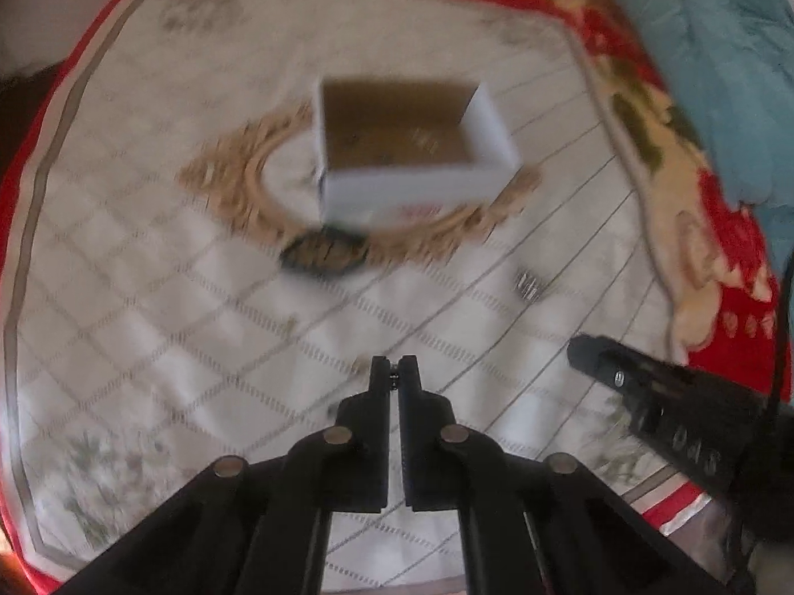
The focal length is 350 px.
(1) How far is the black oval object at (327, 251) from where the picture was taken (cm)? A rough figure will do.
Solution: 31 centimeters
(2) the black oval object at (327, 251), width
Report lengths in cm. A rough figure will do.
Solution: 5 centimeters
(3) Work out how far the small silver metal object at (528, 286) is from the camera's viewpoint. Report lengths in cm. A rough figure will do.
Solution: 34 centimeters
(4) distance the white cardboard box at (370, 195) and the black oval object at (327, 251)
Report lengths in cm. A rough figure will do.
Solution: 6 centimeters
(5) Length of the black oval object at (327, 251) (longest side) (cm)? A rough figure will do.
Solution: 8 centimeters
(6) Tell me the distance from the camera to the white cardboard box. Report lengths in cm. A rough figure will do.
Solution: 30 centimeters
